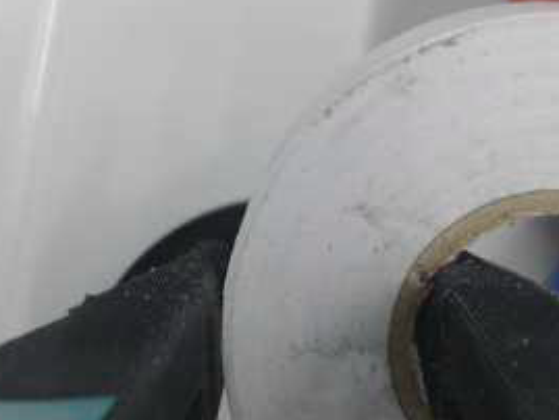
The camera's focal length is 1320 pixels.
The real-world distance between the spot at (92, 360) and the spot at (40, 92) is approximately 13.5 cm.
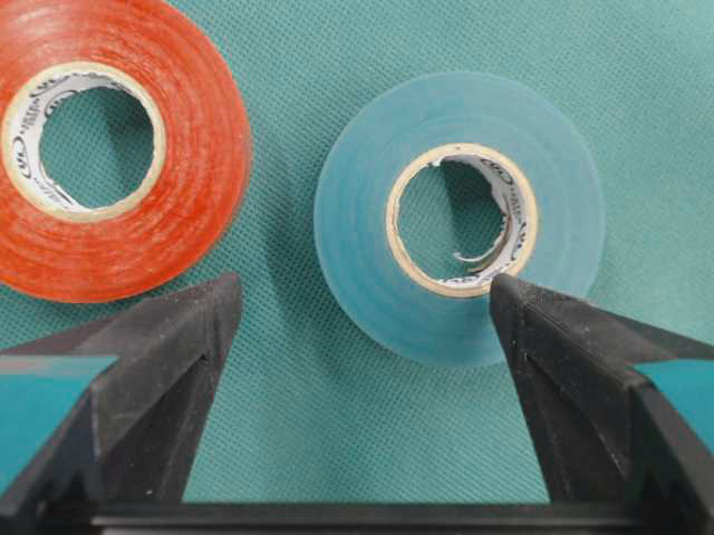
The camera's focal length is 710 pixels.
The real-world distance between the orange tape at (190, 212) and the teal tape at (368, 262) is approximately 4.4 cm.
